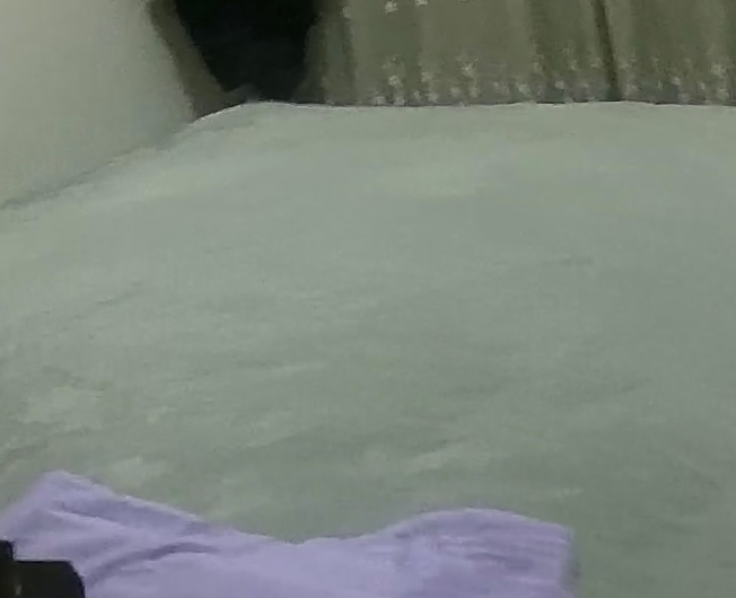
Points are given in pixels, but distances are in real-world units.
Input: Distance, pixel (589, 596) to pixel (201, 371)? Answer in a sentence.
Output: The real-world distance between pixel (589, 596) and pixel (201, 371) is approximately 0.268 metres.
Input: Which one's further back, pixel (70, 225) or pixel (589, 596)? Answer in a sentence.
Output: Of pixel (70, 225) and pixel (589, 596), the camera is farther from pixel (70, 225).
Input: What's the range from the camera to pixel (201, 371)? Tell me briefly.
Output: The distance from the camera to pixel (201, 371) is 0.445 metres.
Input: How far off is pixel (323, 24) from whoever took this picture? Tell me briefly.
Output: The distance from the camera to pixel (323, 24) is 2.563 metres.
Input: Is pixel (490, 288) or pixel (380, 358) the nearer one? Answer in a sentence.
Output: Comparing pixel (490, 288) and pixel (380, 358), the smaller distance from the camera belongs to pixel (380, 358).
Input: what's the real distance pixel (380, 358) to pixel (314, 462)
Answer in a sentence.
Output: The segment joining pixel (380, 358) and pixel (314, 462) has a length of 0.106 metres.
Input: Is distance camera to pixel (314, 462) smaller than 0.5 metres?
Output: yes
